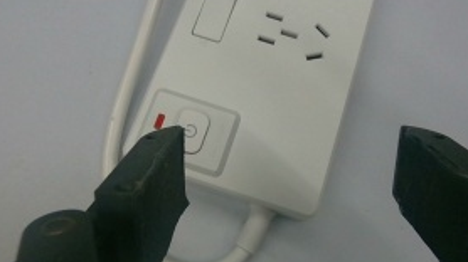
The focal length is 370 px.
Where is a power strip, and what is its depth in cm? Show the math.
Location: (251, 83)
Endpoints: (176, 27), (352, 76)
Apparent span = √((352 − 176)² + (76 − 27)²) = 183 px
True span ≈ 8.3 cm
Distance from the camera = focal length × true span ÷ apparent span = 370 × 8.3 ÷ 183 = 16.8 cm
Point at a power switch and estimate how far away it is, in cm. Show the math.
Location: (194, 120)
Endpoints: (194, 110), (194, 153)
Apparent span = 153 − 110 = 43 px
True span ≈ 1.8 cm
Distance from the camera = focal length × true span ÷ apparent span = 370 × 1.8 ÷ 43 = 15.5 cm
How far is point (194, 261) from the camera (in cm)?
16.6
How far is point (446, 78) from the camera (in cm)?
19.3
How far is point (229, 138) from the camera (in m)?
0.153
